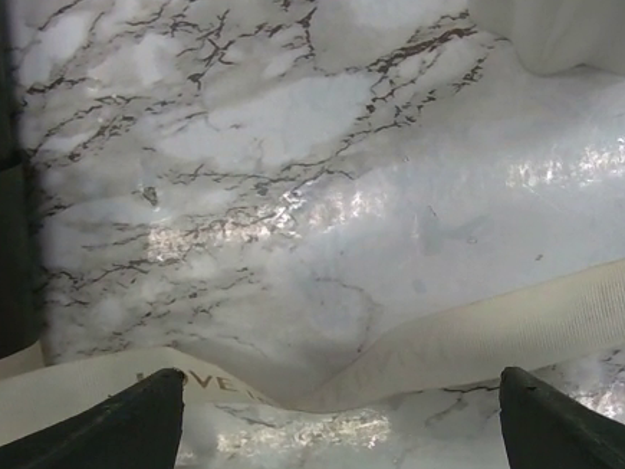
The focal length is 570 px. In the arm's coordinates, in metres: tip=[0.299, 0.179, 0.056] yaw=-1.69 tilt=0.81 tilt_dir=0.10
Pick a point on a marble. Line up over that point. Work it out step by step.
Marble: at (329, 148)
Going straight down, the gripper lands at: (371, 357)
Offset right in the picture ≈ -0.012 m
Offset up in the picture ≈ 0.069 m
Picture right, in the arm's axes = (cos(yaw), sin(yaw)) = (cos(-1.69), sin(-1.69)) = (-0.119, -0.993)
Picture up, in the arm's axes = (-sin(yaw), cos(yaw)) = (0.993, -0.119)
Move = offset right × picture right + offset up × picture up = -0.012 × (-0.119, -0.993) + 0.069 × (0.993, -0.119) = (0.070, 0.004) m
Target = tip + move = (0.299, 0.179) + (0.070, 0.004) = (0.369, 0.183) m
Length of the move = √(0.070² + 0.004²) = 0.070 m
Already lined up (within 0.02 m)? 0.070 ≥ 0.02, so no
